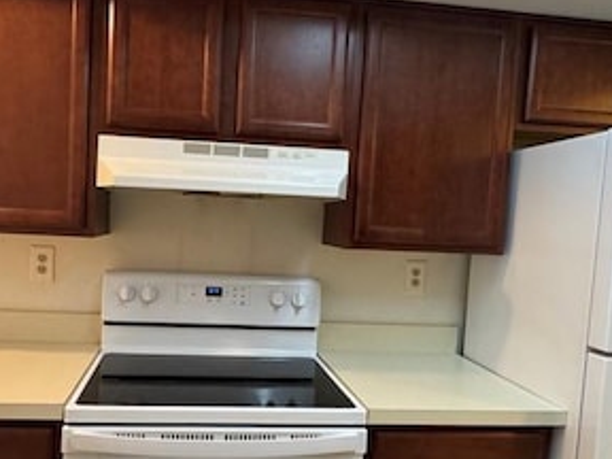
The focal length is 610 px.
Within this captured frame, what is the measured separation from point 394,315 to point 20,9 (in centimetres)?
156

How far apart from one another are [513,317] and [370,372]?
1.52ft

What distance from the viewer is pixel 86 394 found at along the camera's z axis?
151 centimetres

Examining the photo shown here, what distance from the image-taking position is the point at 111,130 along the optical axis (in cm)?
174

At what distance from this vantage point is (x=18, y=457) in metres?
1.40

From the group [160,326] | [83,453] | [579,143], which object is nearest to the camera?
[83,453]

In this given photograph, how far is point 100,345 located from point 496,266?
1331mm

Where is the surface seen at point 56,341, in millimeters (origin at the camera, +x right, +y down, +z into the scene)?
(-855, 382, 2003)

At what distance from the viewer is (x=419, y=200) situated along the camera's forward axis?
1.95 meters

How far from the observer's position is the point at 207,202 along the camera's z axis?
210 centimetres

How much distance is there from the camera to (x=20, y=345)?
1.93 m

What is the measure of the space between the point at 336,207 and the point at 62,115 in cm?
88

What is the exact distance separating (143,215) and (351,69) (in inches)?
32.7

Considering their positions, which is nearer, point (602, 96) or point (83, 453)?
point (83, 453)

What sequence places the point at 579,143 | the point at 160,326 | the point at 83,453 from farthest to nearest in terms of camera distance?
the point at 160,326
the point at 579,143
the point at 83,453

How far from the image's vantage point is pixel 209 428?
1441 mm

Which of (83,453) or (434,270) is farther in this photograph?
(434,270)

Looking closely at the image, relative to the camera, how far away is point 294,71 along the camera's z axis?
1.86 meters

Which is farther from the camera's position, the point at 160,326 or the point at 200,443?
the point at 160,326

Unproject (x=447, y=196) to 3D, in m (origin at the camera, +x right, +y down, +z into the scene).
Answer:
(0.43, -0.10, 1.96)

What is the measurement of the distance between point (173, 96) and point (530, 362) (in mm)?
1281

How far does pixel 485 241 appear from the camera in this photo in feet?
6.54

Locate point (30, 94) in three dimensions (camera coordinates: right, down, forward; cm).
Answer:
(-79, -38, 170)
